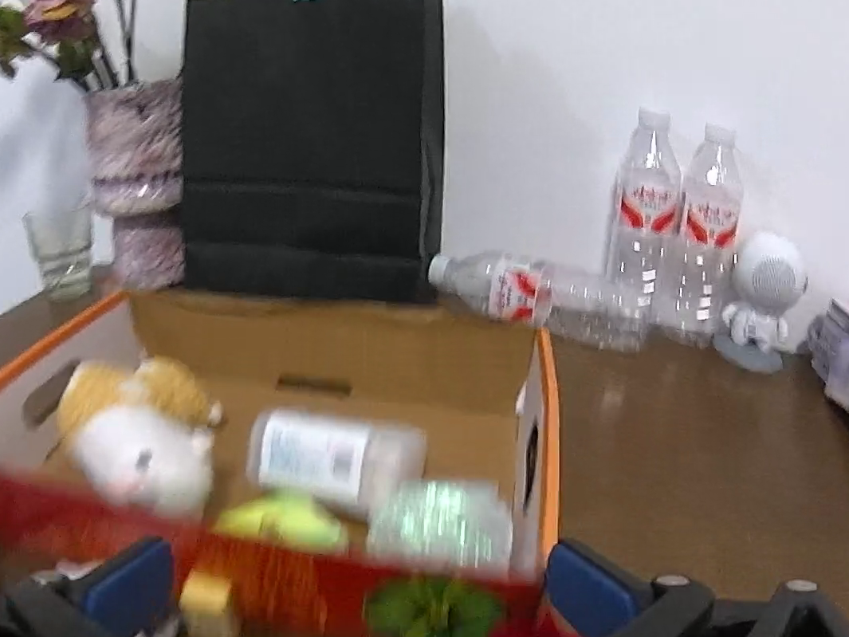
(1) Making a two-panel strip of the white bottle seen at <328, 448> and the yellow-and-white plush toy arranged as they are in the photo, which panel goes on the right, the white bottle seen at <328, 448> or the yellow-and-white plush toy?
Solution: the white bottle
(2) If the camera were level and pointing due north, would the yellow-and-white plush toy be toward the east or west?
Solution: west
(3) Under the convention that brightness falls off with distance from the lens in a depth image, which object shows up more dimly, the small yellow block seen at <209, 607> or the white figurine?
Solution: the white figurine
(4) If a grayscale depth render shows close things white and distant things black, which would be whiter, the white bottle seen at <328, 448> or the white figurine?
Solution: the white bottle
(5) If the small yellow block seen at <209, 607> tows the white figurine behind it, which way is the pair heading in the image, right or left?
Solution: left
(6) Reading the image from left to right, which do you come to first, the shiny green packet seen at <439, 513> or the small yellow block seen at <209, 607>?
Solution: the small yellow block
